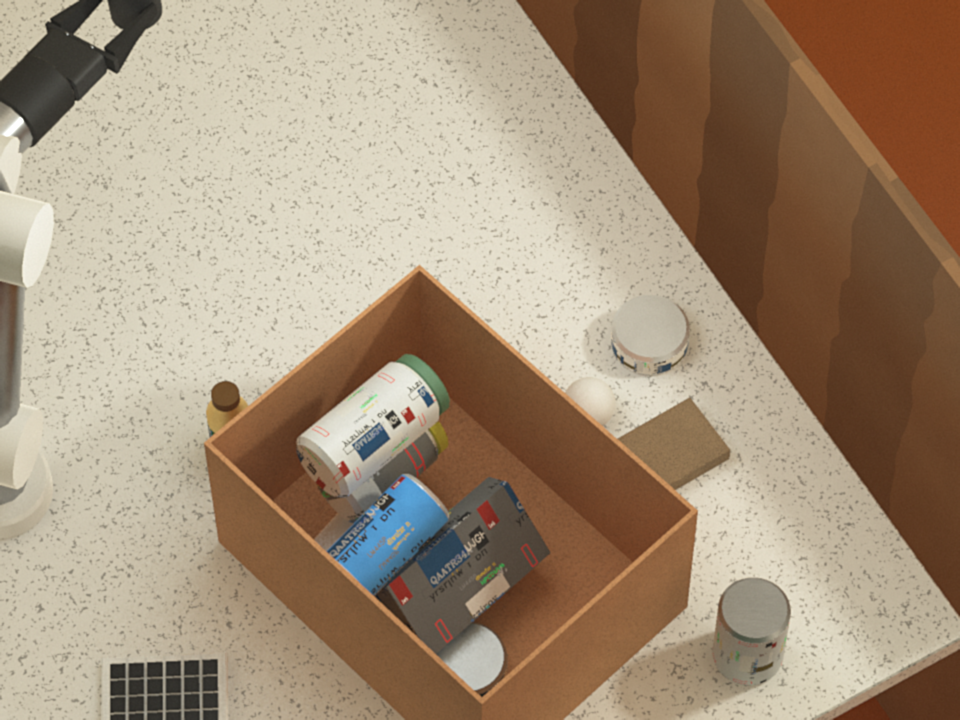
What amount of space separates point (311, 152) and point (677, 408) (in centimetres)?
52.9

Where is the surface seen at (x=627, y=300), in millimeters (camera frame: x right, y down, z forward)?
(162, -65, 3855)

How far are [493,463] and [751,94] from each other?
1.634 feet

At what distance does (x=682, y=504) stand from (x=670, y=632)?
0.721 feet

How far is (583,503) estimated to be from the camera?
369.0cm

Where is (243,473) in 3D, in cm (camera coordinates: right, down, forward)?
(-24.5, 11.7, 362.7)

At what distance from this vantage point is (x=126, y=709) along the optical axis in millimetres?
3597

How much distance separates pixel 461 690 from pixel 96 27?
104.3 cm

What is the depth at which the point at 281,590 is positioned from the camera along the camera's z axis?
143.54 inches

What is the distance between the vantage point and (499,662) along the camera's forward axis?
11.799 feet

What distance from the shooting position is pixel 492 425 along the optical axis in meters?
3.75

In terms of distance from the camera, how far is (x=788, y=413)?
3784 mm

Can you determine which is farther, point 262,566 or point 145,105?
point 145,105

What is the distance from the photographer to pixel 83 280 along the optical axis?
3869mm

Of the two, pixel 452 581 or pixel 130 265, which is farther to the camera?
pixel 130 265

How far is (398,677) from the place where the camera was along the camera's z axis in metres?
3.53

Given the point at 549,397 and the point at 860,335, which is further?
the point at 860,335
